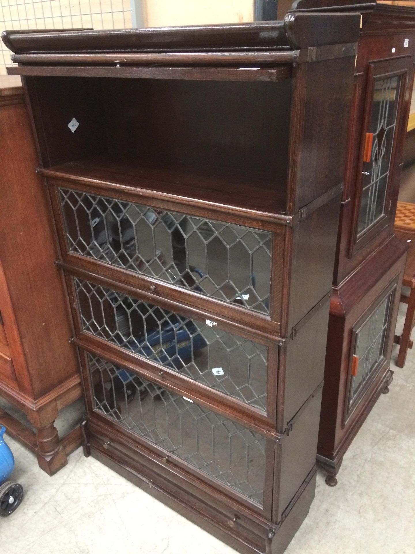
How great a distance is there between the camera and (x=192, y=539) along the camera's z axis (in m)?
1.53

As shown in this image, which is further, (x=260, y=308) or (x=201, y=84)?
(x=201, y=84)

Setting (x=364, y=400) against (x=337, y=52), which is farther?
(x=364, y=400)

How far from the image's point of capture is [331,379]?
157 cm

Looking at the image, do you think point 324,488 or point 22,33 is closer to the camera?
point 22,33

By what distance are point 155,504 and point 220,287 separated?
928mm

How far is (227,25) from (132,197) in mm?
481

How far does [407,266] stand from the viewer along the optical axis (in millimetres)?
2158

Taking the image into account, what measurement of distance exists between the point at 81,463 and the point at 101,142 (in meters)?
1.19

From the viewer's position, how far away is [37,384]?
160 centimetres

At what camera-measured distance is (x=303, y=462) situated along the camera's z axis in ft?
4.75

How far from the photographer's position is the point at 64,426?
78.0 inches

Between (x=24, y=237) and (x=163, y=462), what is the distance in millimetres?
853

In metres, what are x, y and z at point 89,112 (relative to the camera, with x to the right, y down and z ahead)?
(-0.37, -0.52, 1.50)

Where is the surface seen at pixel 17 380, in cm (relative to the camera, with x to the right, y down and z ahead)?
(-66, 36, 164)

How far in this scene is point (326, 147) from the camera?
105cm

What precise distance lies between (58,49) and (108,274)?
0.60 metres

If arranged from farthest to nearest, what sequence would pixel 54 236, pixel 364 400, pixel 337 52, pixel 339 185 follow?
pixel 364 400 → pixel 54 236 → pixel 339 185 → pixel 337 52

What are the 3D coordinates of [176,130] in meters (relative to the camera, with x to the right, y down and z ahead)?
(-0.10, -0.44, 1.44)

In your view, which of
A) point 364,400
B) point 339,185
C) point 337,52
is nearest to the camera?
point 337,52

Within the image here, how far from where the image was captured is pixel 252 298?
3.71ft

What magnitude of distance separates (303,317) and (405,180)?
7.98ft

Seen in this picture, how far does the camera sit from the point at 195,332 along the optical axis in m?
1.31
